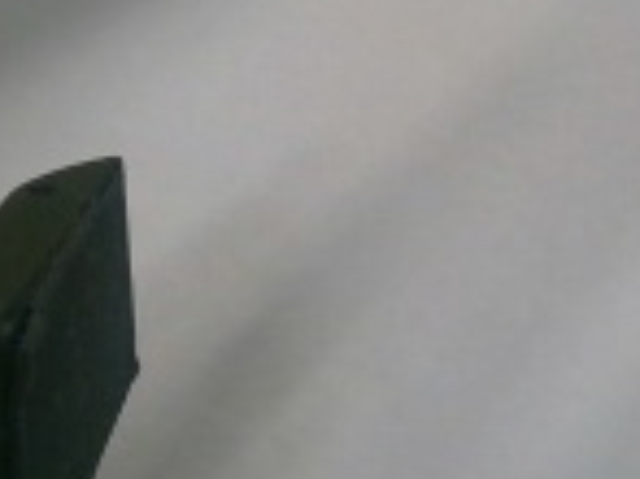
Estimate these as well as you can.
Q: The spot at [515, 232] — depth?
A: About 7.3 inches from the camera.
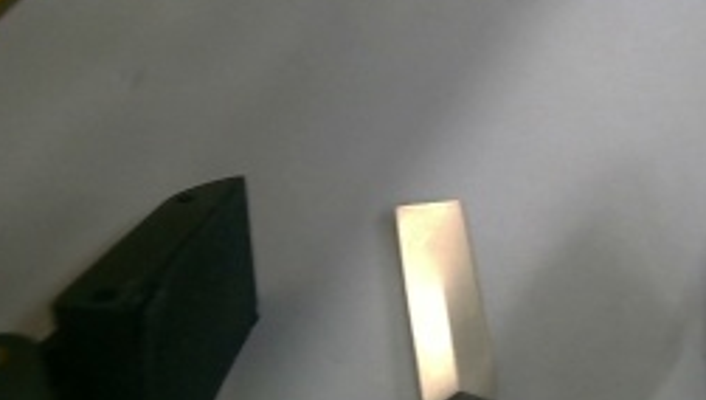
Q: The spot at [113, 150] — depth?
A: About 4.5 inches from the camera.
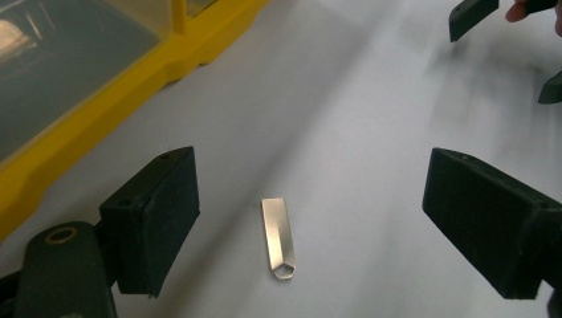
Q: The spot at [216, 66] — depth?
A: About 7.1 inches from the camera.
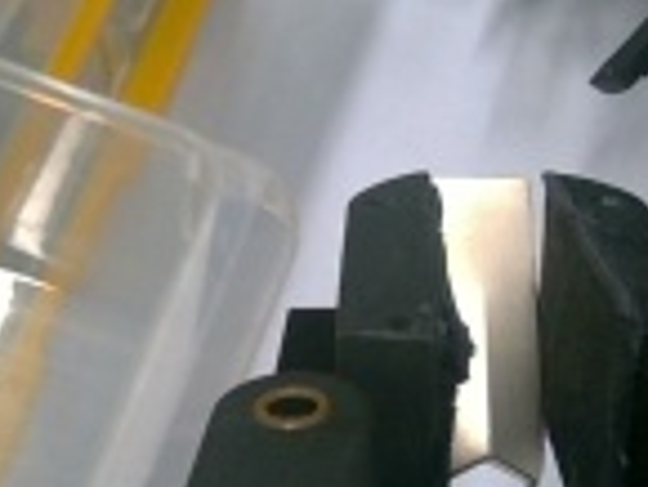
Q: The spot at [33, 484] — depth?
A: About 15.3 inches from the camera.
